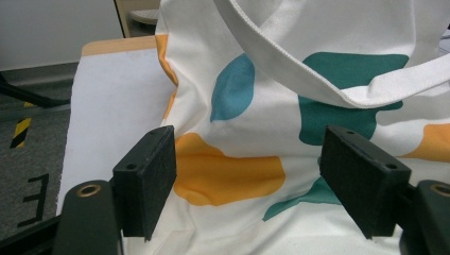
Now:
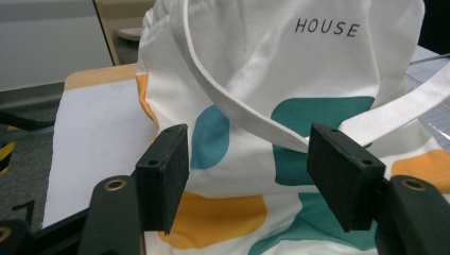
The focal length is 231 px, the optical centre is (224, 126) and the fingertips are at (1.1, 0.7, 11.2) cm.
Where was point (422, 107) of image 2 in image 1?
out of view
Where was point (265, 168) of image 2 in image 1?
[291, 120]
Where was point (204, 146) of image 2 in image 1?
[227, 96]
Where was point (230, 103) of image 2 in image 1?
[262, 44]
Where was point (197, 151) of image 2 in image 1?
[220, 101]
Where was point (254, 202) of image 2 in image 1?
[272, 165]
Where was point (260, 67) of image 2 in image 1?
[291, 12]
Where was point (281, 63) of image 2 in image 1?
[314, 10]
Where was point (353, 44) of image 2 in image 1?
out of view
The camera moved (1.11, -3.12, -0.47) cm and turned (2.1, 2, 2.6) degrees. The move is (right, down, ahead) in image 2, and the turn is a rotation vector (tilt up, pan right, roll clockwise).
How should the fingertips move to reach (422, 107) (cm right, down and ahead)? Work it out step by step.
Same point in image 1: out of view, so can't triangulate
Estimated depth ≈ 18.6 cm
Right of the camera ≈ 16.2 cm
Down from the camera ≈ -1.6 cm
From the fingertips = (right, down, depth) - fingertips = (16.2, -1.6, 18.6) - (1.1, 0.7, 11.2) = (15.1, -2.3, 7.4) cm
Would the fingertips close on that exact spot? no
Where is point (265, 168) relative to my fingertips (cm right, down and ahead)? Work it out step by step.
Same point in image 1: (291, 120)
Lens distortion: small
Without the rotation = (291, 120) rotated by (-2.1, -2, -2.6) degrees = (282, 126)
Disparity in y = 126 - 168 = -42 px
Pixels from centre = 126 - 126 = 0 px
Depth = (focal length · move down - pixels from centre · move ahead) / disparity = (231 · (-3.12) - 0 · (-0.47)) / (-42) = (-720.72 - 0) / (-42) = -720.72 / (-42) = 17.2 cm
Right of the camera = (x - centre x) · depth / focal length = (265 - 224) · 17.2 / 231 = 3.1 cm
Down from the camera = (y - centre y) · depth / focal length = (168 - 126) · 17.2 / 231 = 3.1 cm
From the fingertips = (right, down, depth) - fingertips = (3.1, 3.1, 17.2) - (1.1, 0.7, 11.2) = (2.0, 2.4, 6.0) cm
Would the fingertips close on that exact spot? no
